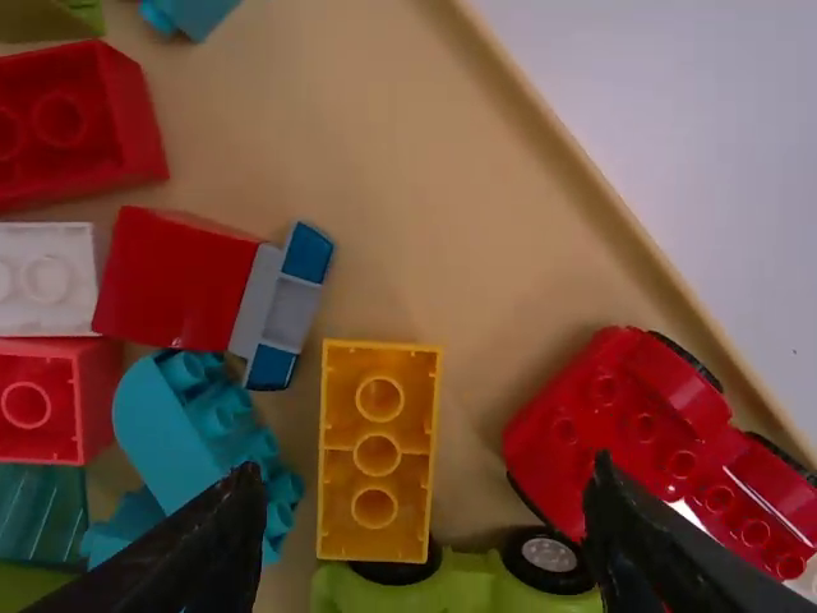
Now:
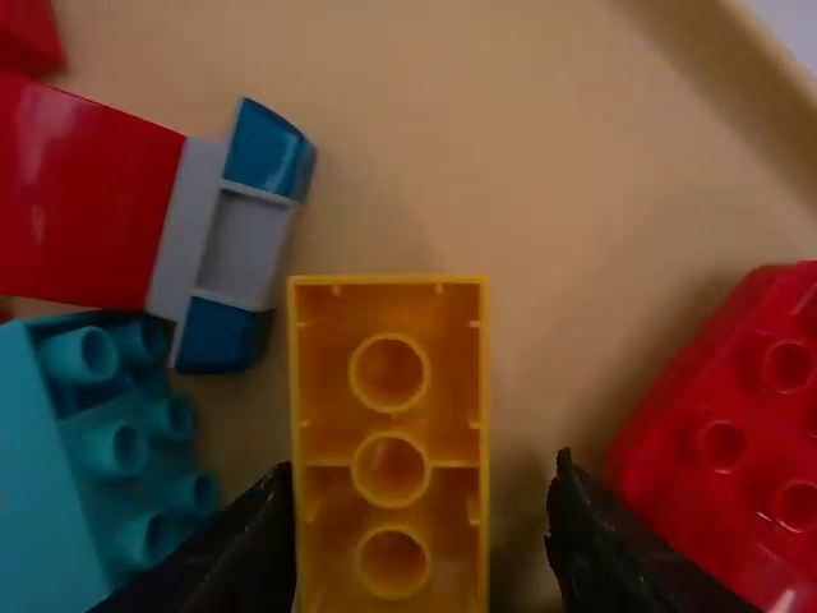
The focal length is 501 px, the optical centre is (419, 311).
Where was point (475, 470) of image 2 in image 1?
[427, 456]
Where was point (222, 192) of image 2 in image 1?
[280, 279]
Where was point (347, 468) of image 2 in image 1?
[351, 452]
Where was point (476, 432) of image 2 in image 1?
[429, 435]
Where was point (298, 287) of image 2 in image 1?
[329, 347]
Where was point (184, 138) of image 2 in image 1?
[257, 245]
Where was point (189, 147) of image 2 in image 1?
[261, 253]
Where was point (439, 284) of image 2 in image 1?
[413, 351]
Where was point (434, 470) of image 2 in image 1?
[403, 455]
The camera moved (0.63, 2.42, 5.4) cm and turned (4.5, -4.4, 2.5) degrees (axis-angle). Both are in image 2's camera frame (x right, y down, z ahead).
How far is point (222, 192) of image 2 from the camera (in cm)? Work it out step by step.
In image 1: (280, 279)
Lens distortion: small
Corrected for the turn = (280, 279) rotated by (-4.5, 4.4, -2.5) degrees = (320, 324)
Disparity in y = 324 - 192 = 132 px
Pixels from centre = 324 - 311 = 13 px
Depth = (focal length × move down - pixels from centre × move ahead) / disparity = (501 × 2.42 - 13 × 5.4) / 132 = (1212.42 - 70.2) / 132 = 1142.22 / 132 = 8.7 cm
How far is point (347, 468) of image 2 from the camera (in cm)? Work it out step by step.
In image 1: (351, 452)
Lens distortion: small
Corrected for the turn = (351, 452) rotated by (-4.5, 4.4, -2.5) degrees = (396, 496)
Disparity in x = 396 - 347 = 49 px
Pixels from centre = 396 - 419 = -23 px
Depth = (focal length × move right - pixels from centre × move ahead) / disparity = (501 × 0.63 - (-23) × 5.4) / 49 = (315.63 - (-124.2)) / 49 = 439.83 / 49 = 9.0 cm
